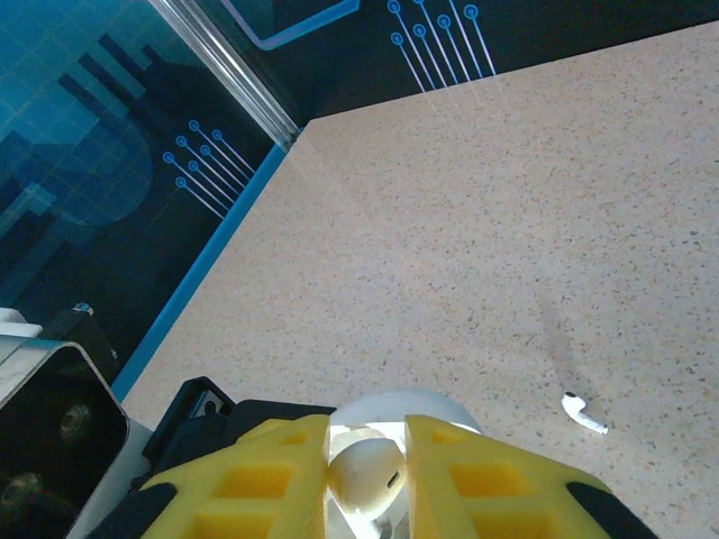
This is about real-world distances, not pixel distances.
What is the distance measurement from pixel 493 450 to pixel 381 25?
0.627 m

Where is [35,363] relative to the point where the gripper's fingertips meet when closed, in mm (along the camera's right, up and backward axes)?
(-74, 15, -5)

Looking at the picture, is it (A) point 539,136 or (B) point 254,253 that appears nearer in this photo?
(A) point 539,136

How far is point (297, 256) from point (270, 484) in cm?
51.3

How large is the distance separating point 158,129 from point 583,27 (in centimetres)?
61.3

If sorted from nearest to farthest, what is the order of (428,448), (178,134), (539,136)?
(428,448)
(539,136)
(178,134)

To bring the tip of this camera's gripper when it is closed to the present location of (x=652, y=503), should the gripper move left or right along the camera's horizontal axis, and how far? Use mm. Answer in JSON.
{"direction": "right", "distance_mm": 159}

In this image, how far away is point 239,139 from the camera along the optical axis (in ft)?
2.657

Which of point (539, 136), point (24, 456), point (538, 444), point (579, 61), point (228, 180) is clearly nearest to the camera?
point (24, 456)

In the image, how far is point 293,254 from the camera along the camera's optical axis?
0.583 meters

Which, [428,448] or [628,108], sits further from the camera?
[628,108]

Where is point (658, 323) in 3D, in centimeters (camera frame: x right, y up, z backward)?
(19.8, -3.3, -29.0)

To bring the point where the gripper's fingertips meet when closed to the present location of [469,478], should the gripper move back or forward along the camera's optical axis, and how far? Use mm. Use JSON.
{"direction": "back", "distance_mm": 22}

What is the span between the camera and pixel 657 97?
0.399 metres

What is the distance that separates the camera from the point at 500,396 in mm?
320

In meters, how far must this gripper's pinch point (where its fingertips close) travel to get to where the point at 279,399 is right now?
0.372

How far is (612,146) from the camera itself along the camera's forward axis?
1.296 ft

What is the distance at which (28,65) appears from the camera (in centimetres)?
57.5

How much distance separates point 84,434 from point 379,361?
30.7cm

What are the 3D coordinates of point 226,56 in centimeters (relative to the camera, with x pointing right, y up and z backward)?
(-23.0, 37.1, -74.5)

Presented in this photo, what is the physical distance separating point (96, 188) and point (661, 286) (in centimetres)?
70.2

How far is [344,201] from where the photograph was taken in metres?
0.588

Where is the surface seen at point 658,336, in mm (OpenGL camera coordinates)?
(195, -41, -285)

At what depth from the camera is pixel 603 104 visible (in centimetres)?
43.0

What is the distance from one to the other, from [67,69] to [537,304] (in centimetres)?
68.1

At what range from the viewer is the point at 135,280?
2.272 ft
